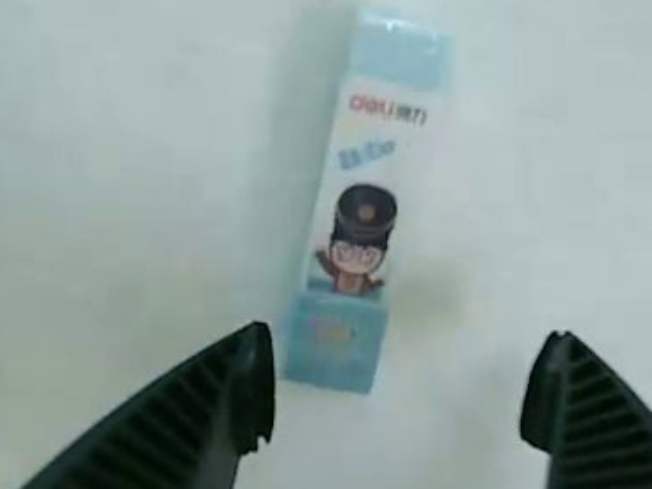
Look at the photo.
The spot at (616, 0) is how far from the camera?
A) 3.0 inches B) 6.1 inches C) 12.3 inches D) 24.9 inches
B
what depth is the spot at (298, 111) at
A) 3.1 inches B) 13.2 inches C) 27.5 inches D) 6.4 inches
D
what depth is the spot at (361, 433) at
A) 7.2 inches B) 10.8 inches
A
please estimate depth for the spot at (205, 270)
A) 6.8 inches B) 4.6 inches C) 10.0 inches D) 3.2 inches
A
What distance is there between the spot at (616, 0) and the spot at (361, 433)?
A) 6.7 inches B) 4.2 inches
B
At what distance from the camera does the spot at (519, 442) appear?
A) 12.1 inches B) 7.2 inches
B
